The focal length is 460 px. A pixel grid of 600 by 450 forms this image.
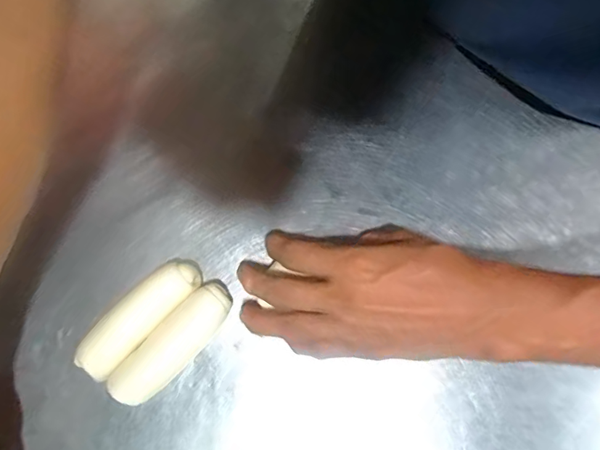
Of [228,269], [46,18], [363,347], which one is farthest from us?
[228,269]

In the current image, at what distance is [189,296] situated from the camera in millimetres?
344

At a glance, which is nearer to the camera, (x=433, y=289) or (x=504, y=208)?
(x=433, y=289)

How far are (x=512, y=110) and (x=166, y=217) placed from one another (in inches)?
12.33

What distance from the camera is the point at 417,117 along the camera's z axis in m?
0.40

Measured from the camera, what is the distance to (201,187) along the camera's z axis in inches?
15.18

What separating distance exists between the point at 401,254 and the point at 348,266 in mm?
34

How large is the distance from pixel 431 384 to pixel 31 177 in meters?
0.30

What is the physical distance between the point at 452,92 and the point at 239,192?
20.4cm

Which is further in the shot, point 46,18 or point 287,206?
point 287,206

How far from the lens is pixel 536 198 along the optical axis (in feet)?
1.26

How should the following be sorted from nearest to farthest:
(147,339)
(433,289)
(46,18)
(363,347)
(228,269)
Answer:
(46,18) → (433,289) → (363,347) → (147,339) → (228,269)

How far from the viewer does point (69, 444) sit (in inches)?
13.19

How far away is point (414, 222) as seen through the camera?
0.38m

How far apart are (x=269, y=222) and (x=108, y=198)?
0.14 metres

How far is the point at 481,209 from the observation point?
38.2cm

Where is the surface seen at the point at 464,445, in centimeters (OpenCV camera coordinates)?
(11.9, 16.0, 33.2)

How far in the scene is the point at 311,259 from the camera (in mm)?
299

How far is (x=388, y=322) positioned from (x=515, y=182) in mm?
190

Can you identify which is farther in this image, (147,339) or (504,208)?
(504,208)

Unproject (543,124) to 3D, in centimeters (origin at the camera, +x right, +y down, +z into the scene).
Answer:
(21.4, -8.9, 40.2)

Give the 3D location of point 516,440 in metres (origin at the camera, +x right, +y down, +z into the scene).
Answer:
(0.157, 0.156, 0.333)

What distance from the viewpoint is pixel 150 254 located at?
375 mm
